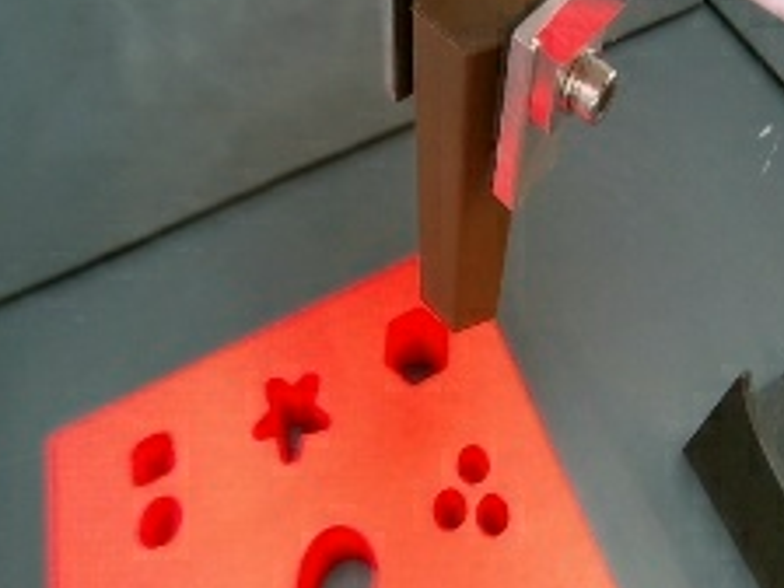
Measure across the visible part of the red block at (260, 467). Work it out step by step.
Real size: about 24.9 cm
Edges: (50, 467), (558, 467)
Size in pixels = 558 - 50 = 508 px
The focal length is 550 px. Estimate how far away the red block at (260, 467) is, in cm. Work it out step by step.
Depth = focal length * real size / size in pixels = 550 * 24.9 / 508 = 27.0 cm
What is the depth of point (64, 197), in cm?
36.5
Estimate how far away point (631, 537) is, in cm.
30.0
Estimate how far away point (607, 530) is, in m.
0.30
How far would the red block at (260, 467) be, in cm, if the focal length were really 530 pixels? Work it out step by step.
Depth = focal length * real size / size in pixels = 530 * 24.9 / 508 = 26.0 cm
